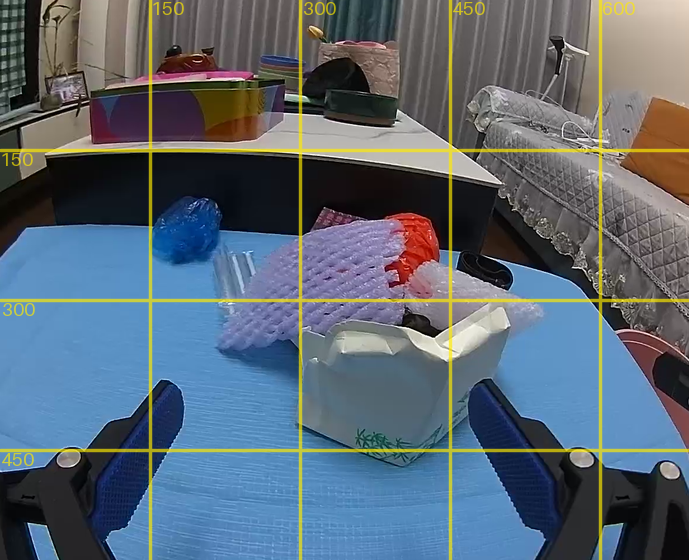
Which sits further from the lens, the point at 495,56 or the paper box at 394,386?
the point at 495,56
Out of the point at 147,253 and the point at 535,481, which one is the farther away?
the point at 147,253
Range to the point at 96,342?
23.4 centimetres
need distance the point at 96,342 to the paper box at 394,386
22.9 centimetres
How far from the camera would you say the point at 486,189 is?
38.2 centimetres
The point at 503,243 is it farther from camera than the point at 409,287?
yes
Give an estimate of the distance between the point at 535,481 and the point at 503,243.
137.0 centimetres
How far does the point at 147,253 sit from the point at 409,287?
28.9 centimetres
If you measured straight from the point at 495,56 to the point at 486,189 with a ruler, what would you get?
208.0 centimetres
